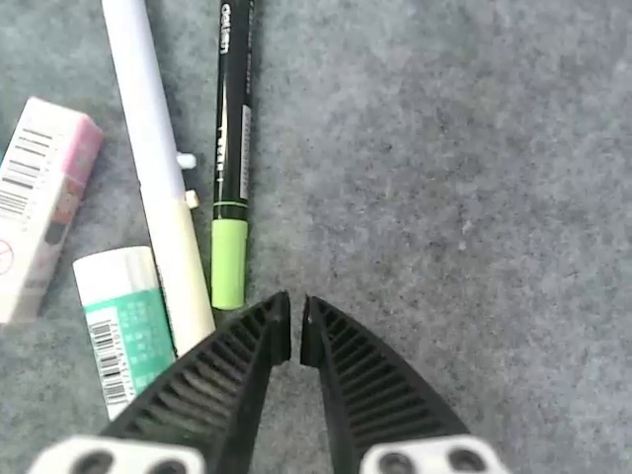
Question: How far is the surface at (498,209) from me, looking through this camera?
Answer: about 141 millimetres

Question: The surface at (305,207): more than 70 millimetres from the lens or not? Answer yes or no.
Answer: yes

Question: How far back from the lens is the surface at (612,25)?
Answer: about 150 millimetres

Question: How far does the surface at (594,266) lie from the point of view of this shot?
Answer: about 142 millimetres

